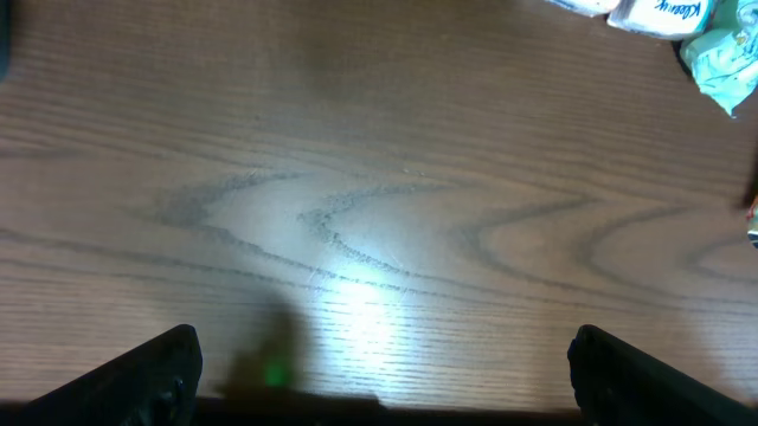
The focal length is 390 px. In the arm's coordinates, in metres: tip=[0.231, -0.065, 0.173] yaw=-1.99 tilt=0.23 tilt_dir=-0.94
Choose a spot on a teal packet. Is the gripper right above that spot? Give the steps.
Teal packet: at (719, 55)
Spot straight below the gripper: (350, 196)
Offset right in the picture ~ 0.237 m
Offset up in the picture ~ 0.097 m
Picture right, in the arm's axes = (cos(yaw), sin(yaw)) = (cos(-1.99), sin(-1.99)) = (-0.407, -0.913)
Picture up, in the arm's axes = (-sin(yaw), cos(yaw)) = (0.913, -0.407)
Move = offset right * picture right + offset up * picture up = 0.237 * (-0.407, -0.913) + 0.097 * (0.913, -0.407) = (-0.008, -0.256) m
New position = tip + move = (0.231, -0.065) + (-0.008, -0.256) = (0.223, -0.321) m
Distance to move = sqrt((-0.008)**2 + (-0.256)**2) = 0.256 m
Lined up (within 0.02 m)? 0.256 >= 0.02, so no
